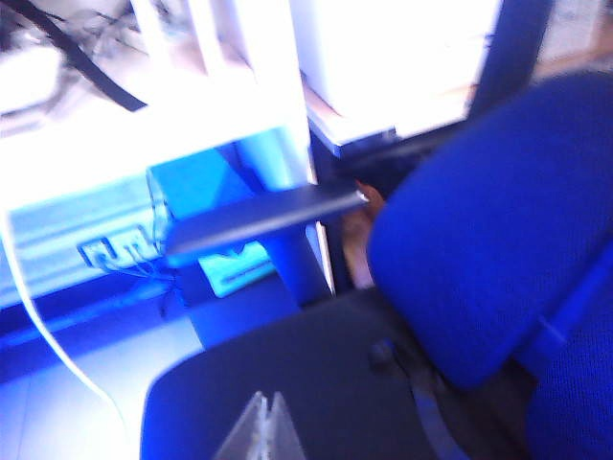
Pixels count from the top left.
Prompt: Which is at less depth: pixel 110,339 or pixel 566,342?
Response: pixel 566,342

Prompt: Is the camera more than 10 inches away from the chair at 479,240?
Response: yes

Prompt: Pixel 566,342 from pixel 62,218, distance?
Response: 48.3 inches

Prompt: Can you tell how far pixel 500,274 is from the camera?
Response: 15.6 inches

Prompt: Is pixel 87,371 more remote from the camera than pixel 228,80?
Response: yes

